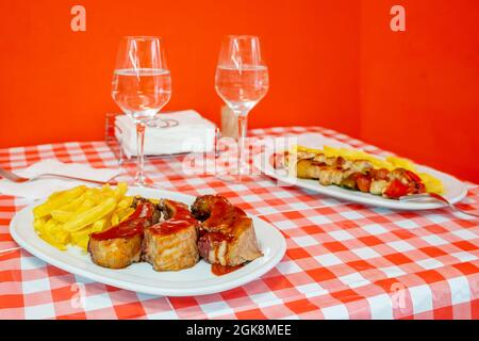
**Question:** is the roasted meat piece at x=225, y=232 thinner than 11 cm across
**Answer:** yes

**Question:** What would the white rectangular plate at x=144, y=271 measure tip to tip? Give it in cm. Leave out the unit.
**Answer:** 27.9

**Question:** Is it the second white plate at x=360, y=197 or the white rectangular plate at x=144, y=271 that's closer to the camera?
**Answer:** white rectangular plate

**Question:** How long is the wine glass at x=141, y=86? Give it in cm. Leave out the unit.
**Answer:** 20.2

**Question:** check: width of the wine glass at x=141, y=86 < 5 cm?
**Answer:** no

